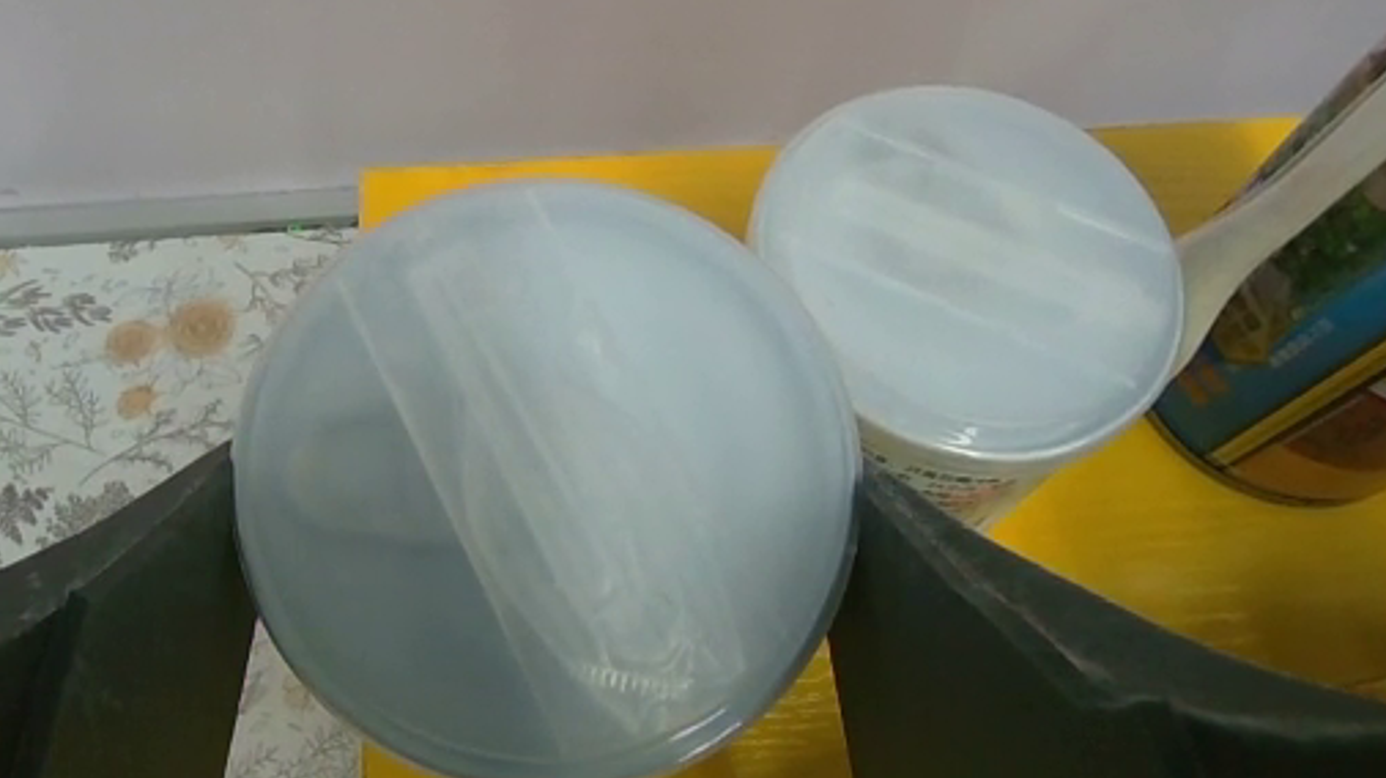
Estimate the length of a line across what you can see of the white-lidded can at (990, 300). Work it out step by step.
Physical size ≈ 6.7 cm
Endpoints: (851, 102), (1094, 447)
Apparent size = sqrt((1094 - 851)^2 + (447 - 102)^2) = 422 px
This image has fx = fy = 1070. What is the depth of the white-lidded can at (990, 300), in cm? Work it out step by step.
Distance = focal length * physical size / apparent size = 1070 * 6.7 / 422 = 17.0 cm
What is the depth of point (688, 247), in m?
0.136
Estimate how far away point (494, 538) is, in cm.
12.3
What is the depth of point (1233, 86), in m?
0.662
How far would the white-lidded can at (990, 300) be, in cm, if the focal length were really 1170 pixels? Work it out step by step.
Distance = focal length * physical size / apparent size = 1170 * 6.7 / 422 = 18.6 cm
